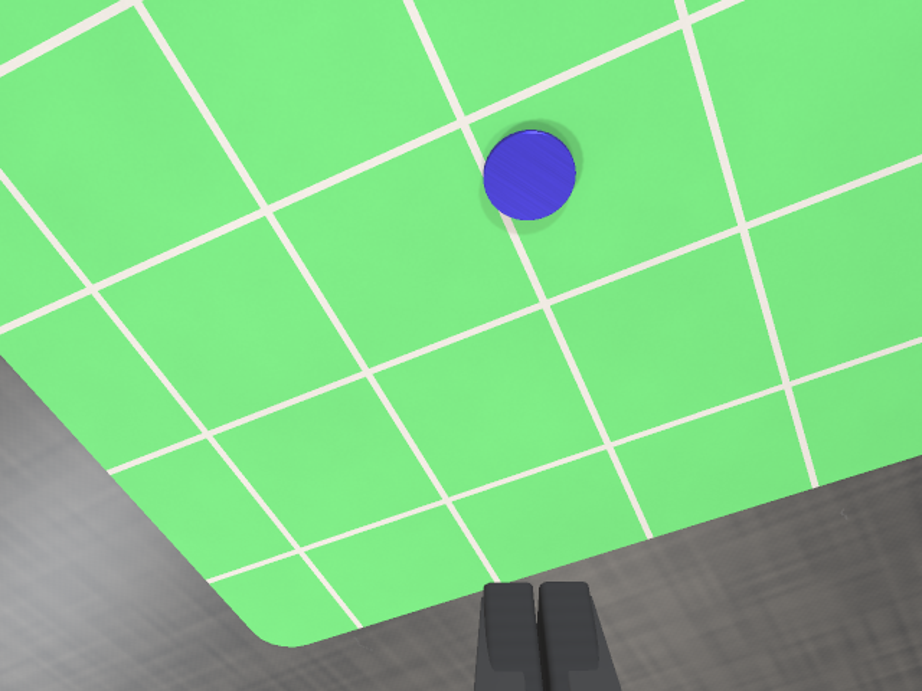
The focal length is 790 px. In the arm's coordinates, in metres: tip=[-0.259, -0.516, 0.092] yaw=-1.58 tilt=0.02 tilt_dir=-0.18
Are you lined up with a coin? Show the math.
Coin: at (529, 174)
Spot straight below the gripper: (502, 303)
Error right in the picture ≈ 0.006 m
Error up in the picture ≈ 0.034 m
Picture right, in the arm's axes = (cos(yaw), sin(yaw)) = (cos(-1.58), sin(-1.58)) = (-0.009, -1.000)
Picture up, in the arm's axes = (-sin(yaw), cos(yaw)) = (1.000, -0.009)
Move = error right · picture right + error up · picture up = 0.006 · (-0.009, -1.000) + 0.034 · (1.000, -0.009) = (0.034, -0.006) m
Goal = tip + move = (-0.259, -0.516) + (0.034, -0.006) = (-0.225, -0.522) m
Length of the move = √(0.034² + (-0.006)²) = 0.035 m
Lined up (within 0.02 m)? 0.035 ≥ 0.02, so no
